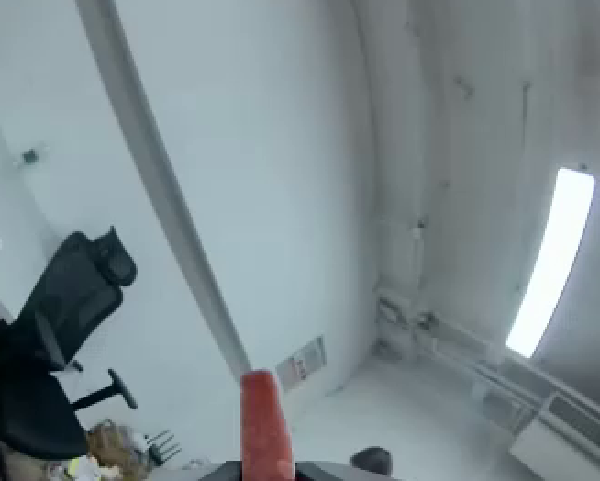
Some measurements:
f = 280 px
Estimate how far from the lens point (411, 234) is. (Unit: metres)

2.186

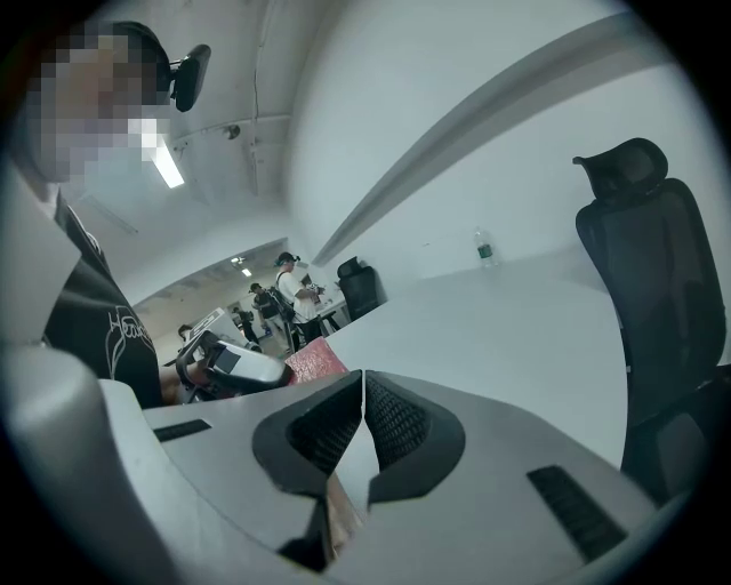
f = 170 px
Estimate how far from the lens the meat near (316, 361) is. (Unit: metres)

0.136

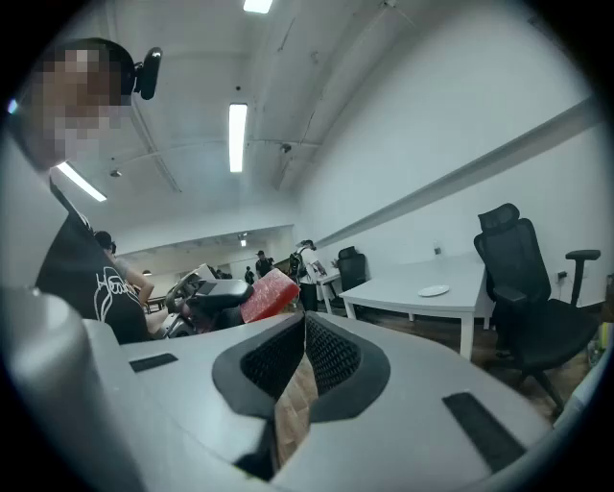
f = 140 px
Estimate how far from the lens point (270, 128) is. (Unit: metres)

1.871

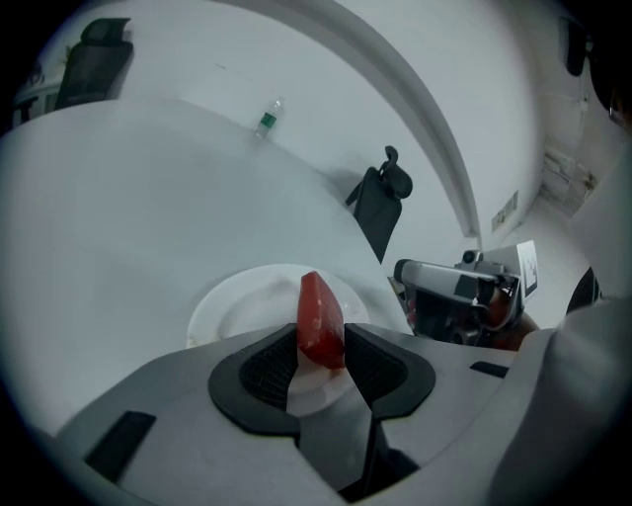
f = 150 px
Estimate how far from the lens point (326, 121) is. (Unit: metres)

0.623

